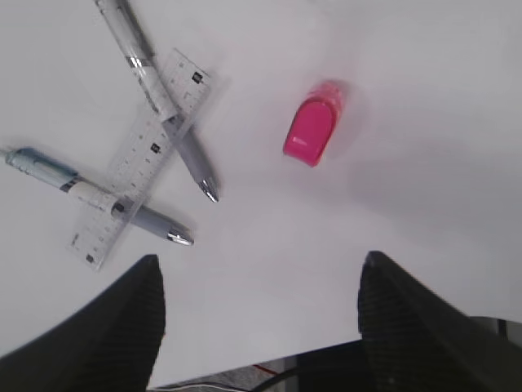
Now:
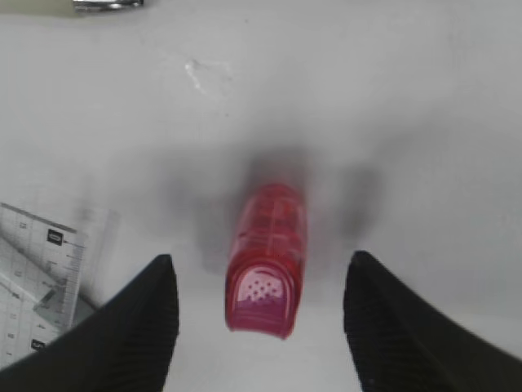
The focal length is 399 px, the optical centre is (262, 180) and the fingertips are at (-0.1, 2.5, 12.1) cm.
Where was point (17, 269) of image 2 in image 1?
[165, 92]
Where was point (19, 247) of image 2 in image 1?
[173, 78]
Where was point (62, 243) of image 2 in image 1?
[199, 82]
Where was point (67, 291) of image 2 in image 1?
[189, 114]
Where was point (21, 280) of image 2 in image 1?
[164, 100]
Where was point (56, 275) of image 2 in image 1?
[187, 102]
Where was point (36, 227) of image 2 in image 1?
[188, 68]
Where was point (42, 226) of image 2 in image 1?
[192, 68]
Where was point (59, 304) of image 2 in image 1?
[181, 122]
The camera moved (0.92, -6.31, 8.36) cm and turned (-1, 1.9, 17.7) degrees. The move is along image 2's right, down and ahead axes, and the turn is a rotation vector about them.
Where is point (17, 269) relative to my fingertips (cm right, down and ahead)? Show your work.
In image 1: (165, 92)
Lens distortion: small
Corrected for the turn = (165, 92) rotated by (1, -1.9, -17.7) degrees = (127, 120)
Disparity in y = 120 − 269 = -149 px
Pixels from centre = 120 − 180 = -60 px
Depth = (focal length × move down − pixels from centre × move ahead) / disparity = (399 × (-6.31) − (-60) × 8.36) / (-149) = (-2517.69 − (-501.6)) / (-149) = -2016.09 / (-149) = 13.5 cm
Right of the camera = (x − centre x) × depth / focal length = (17 − 262) × 13.5 / 399 = -8.3 cm
Down from the camera = (y − centre y) × depth / focal length = (269 − 180) × 13.5 / 399 = 3.0 cm
Offset = (right, down, depth) − fingertips = (-8.3, 3.0, 13.5) − (-0.1, 2.5, 12.1) = (-8.2, 0.5, 1.4) cm
Would the fingertips close on that exact spot? no
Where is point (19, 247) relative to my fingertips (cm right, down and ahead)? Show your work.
In image 1: (173, 78)
Lens distortion: small
Corrected for the turn = (173, 78) rotated by (1, -1.9, -17.7) degrees = (130, 104)
Disparity in y = 104 − 247 = -143 px
Pixels from centre = 104 − 180 = -76 px
Depth = (focal length × move down − pixels from centre × move ahead) / disparity = (399 × (-6.31) − (-76) × 8.36) / (-143) = (-2517.69 − (-635.36)) / (-143) = -1882.33 / (-143) = 13.2 cm
Right of the camera = (x − centre x) × depth / focal length = (19 − 262) × 13.2 / 399 = -8.0 cm
Down from the camera = (y − centre y) × depth / focal length = (247 − 180) × 13.2 / 399 = 2.2 cm
Offset = (right, down, depth) − fingertips = (-8.0, 2.2, 13.2) − (-0.1, 2.5, 12.1) = (-7.9, -0.3, 1.1) cm
Would the fingertips close on that exact spot? no
